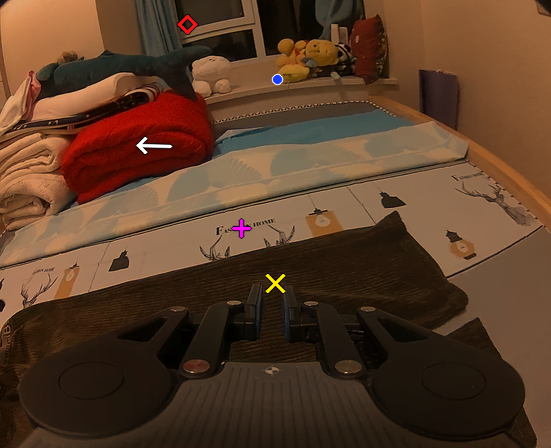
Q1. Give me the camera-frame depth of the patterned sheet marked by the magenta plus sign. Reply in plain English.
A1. From the lens, the patterned sheet marked by the magenta plus sign is about 526 millimeters away.

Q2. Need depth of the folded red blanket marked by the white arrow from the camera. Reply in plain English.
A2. By my estimate, the folded red blanket marked by the white arrow is 699 millimeters from the camera.

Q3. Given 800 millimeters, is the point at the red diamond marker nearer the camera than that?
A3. no

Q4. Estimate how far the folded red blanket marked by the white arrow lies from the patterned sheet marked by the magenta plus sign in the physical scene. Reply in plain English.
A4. The real-world distance between the patterned sheet marked by the magenta plus sign and the folded red blanket marked by the white arrow is approximately 477 millimeters.

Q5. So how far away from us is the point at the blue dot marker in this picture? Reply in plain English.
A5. The range from the camera to the point at the blue dot marker is 1223 millimeters.

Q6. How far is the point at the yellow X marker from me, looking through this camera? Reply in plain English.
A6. The distance between the camera and the point at the yellow X marker comes out to 392 millimeters.

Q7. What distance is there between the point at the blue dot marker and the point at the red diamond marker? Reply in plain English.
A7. In the real scene, the point at the blue dot marker and the point at the red diamond marker are separated by 1081 millimeters, point to point.

